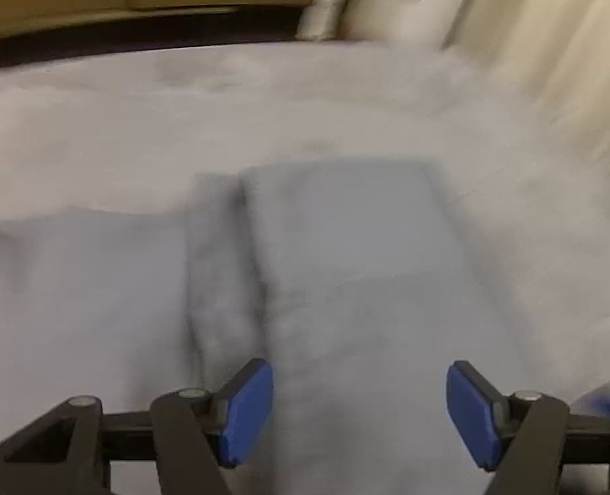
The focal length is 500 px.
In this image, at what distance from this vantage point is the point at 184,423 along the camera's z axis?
8.9 centimetres

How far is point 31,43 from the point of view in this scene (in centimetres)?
112.8

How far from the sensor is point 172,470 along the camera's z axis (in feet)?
0.242

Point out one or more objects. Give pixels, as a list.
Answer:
- grey-blue garment [356, 259]
- ridge [219, 272]

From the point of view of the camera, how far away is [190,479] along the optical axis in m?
0.071

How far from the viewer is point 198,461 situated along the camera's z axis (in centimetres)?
7.7
